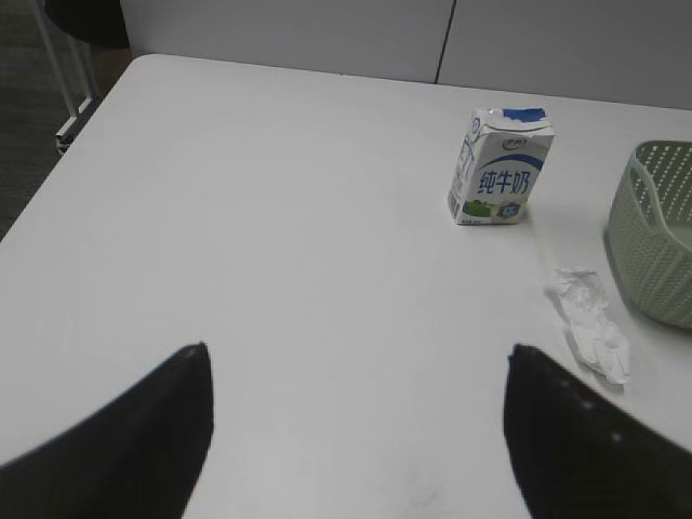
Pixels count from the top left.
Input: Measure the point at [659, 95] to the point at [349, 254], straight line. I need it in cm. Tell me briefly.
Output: The point at [659, 95] and the point at [349, 254] sit about 51.4 centimeters from each other.
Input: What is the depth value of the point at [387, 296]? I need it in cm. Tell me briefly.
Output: Seen from the camera, the point at [387, 296] lies at a depth of 45.3 centimeters.
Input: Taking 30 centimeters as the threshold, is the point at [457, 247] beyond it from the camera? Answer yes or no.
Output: yes
